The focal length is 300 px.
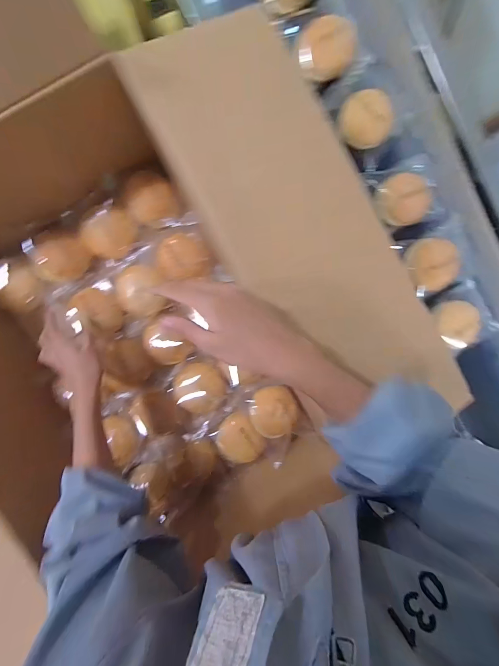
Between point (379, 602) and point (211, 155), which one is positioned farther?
point (211, 155)

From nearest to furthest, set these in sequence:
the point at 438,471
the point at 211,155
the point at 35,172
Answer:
1. the point at 438,471
2. the point at 211,155
3. the point at 35,172

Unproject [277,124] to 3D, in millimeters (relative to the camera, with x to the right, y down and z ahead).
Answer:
(32, -236, 348)

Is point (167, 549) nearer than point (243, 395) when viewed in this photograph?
Yes

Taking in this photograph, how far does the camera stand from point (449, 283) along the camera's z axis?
58.5 centimetres

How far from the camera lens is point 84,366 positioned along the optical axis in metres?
0.442

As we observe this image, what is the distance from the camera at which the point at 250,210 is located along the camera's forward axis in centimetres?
37.3

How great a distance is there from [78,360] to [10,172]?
31.9cm

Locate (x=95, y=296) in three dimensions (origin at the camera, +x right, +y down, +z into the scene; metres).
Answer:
(-0.286, -0.067, 0.567)

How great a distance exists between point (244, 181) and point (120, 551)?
438 mm

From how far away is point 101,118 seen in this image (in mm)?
599

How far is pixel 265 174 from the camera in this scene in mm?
361

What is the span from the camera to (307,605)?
129mm

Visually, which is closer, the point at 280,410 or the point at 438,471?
the point at 438,471

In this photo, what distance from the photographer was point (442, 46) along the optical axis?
1.249 m

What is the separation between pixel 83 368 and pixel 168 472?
0.284m

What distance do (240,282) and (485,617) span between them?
348mm

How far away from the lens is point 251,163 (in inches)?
13.95

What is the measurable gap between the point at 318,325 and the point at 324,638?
30.5cm

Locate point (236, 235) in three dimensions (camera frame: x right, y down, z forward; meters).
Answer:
(-0.016, -0.121, 0.379)

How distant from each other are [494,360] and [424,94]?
0.560m

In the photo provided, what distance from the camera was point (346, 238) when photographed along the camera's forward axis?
1.203ft

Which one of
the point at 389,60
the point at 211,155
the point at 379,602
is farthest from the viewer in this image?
the point at 389,60
